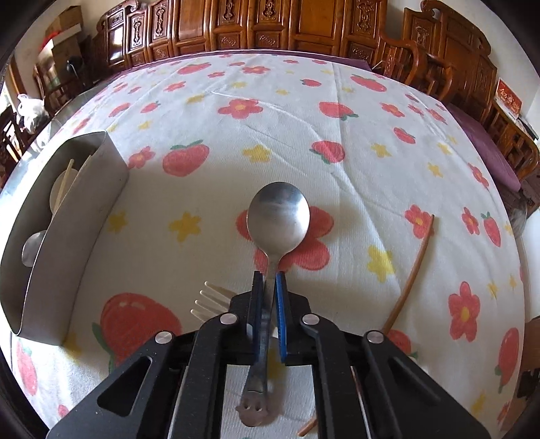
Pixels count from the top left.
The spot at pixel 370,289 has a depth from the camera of 12.6 centimetres.
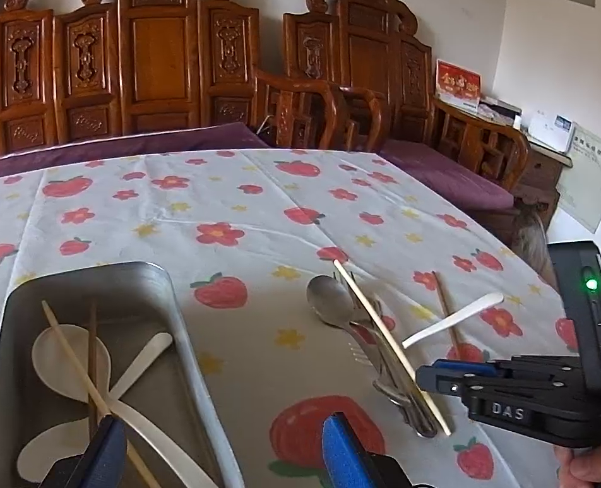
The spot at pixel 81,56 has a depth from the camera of 103.1 centimetres.
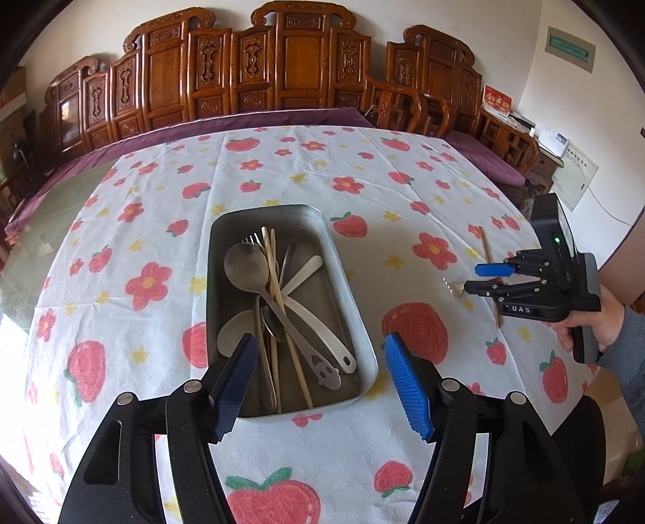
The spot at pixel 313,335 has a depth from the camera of 22.7 centimetres.
